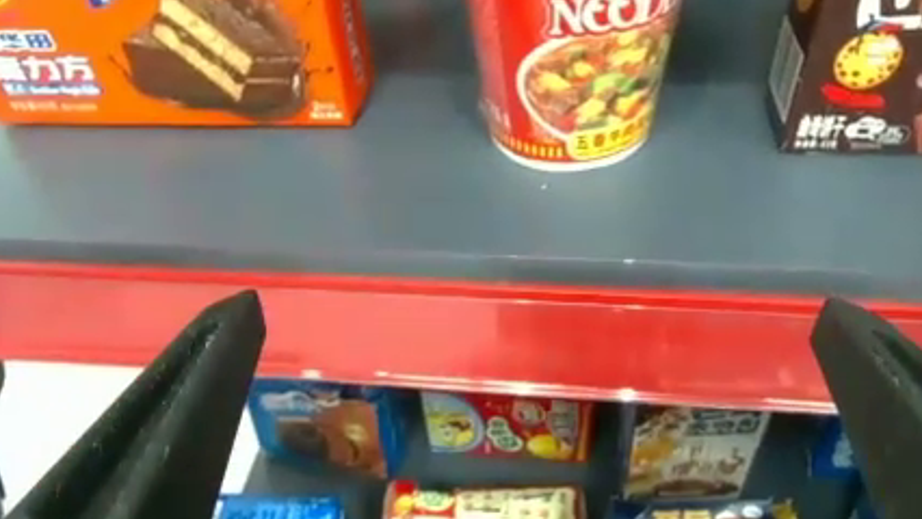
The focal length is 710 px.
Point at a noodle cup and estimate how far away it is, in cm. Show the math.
Pixel: (572, 59)
Opposite edges: (479, 65), (665, 65)
Size in the image = 665 − 479 = 186 px
True size ≈ 6.6 cm
Depth = focal length × true size / size in the image = 710 × 6.6 / 186 = 25.2 cm
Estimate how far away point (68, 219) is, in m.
0.273
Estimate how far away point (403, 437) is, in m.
0.640
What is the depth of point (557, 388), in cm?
25.1
